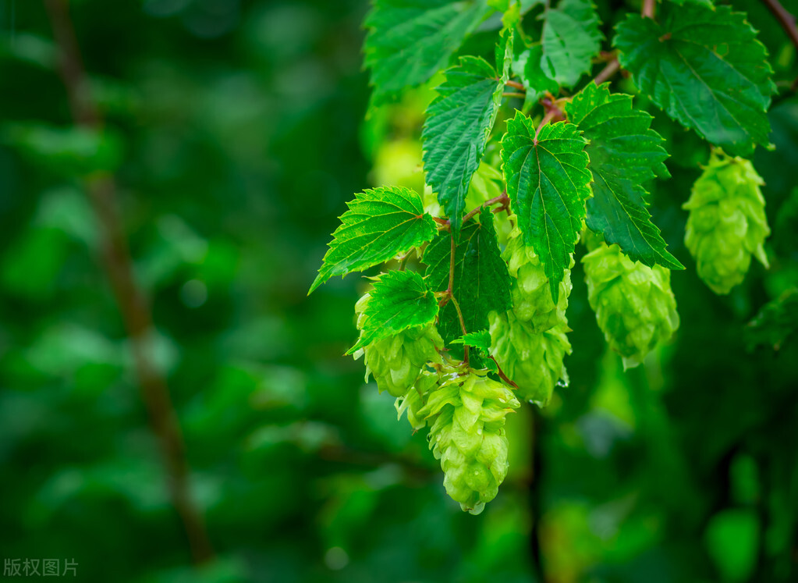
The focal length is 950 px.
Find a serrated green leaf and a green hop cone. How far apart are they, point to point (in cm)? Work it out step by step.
Serrated green leaf: at (547, 190), depth ~ 26.6 cm
Green hop cone: at (469, 435), depth ~ 26.1 cm
Gap across the image ~ 7.1 cm
Depth gap = 26.6 - 26.1 = 0.5 cm
Straight-line distance = sqrt(gap across the image**2 + depth gap**2) = sqrt(7.1**2 + 0.5**2) = 7.1 cm
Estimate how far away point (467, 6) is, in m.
0.36
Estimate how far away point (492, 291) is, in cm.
27.7
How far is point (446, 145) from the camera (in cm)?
28.1
